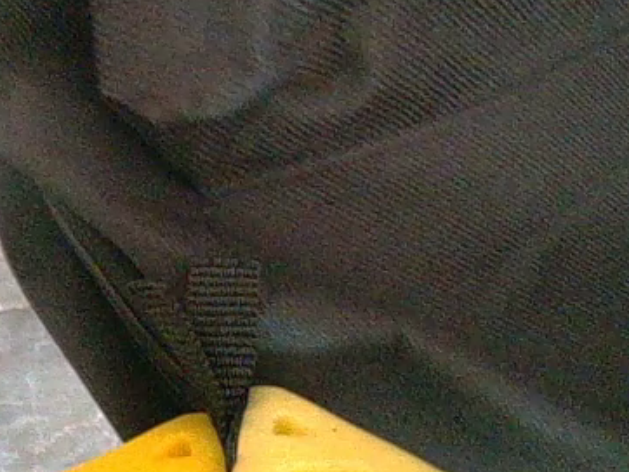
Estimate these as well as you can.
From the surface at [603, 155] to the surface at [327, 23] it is 8.8 cm.
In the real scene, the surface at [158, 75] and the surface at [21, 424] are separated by 13.0 cm, point to point.
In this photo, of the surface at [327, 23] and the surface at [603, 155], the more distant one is the surface at [603, 155].
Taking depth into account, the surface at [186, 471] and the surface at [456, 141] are 13.2 cm apart.
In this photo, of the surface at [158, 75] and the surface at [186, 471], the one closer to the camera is the surface at [186, 471].
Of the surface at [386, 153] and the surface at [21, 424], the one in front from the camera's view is the surface at [386, 153].
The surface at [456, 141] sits 18.6 cm from the camera.
